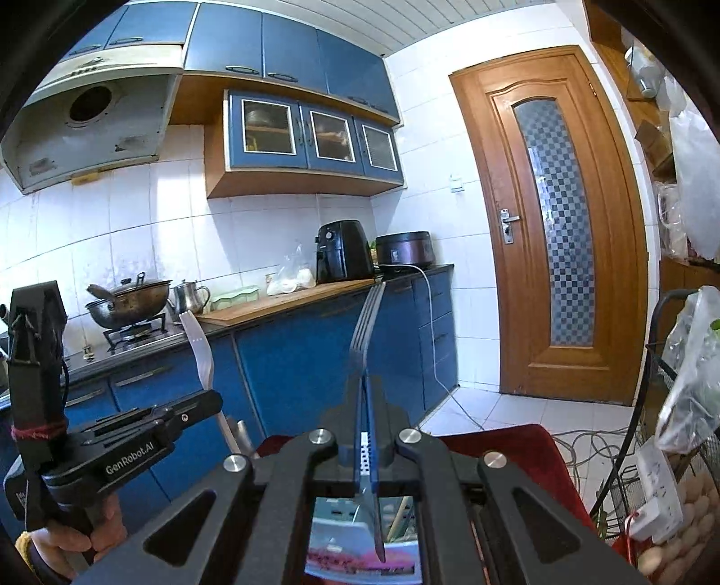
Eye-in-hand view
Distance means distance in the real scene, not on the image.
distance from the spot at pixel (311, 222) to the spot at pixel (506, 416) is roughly 1499 millimeters
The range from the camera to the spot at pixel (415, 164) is 1495 millimeters.
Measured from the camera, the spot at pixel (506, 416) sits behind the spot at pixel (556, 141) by 343 millimeters.
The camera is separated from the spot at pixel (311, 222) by 1462 millimeters.
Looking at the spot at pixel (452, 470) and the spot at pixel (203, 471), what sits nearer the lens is the spot at pixel (452, 470).
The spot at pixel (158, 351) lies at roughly 533 millimeters from the camera.
